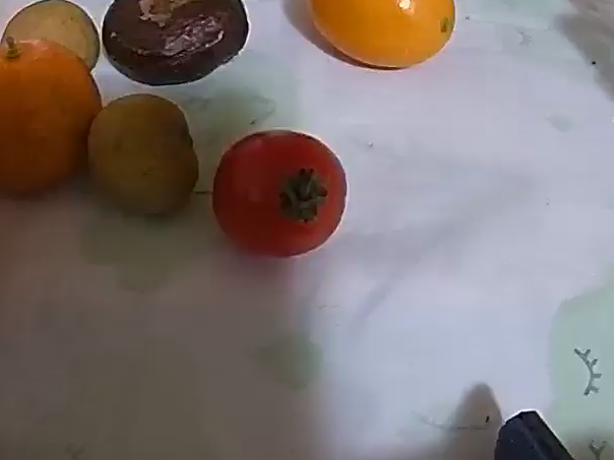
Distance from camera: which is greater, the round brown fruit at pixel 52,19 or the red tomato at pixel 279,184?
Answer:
round brown fruit
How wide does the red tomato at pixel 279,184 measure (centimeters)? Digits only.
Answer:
2.8
